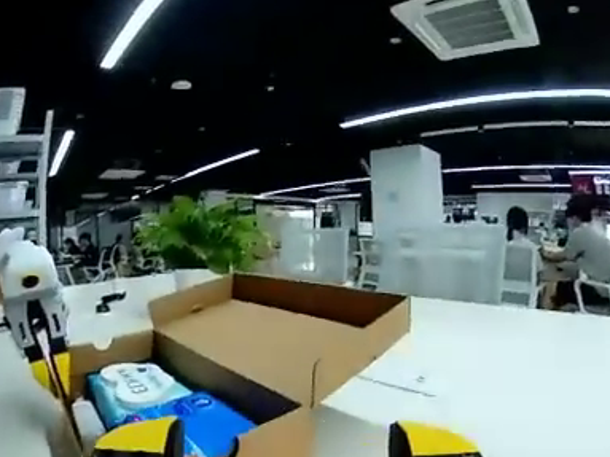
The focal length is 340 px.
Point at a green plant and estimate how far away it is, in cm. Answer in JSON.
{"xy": [193, 234], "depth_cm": 88.4}
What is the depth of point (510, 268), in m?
2.076
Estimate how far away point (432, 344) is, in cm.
58.2
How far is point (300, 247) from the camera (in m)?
2.219
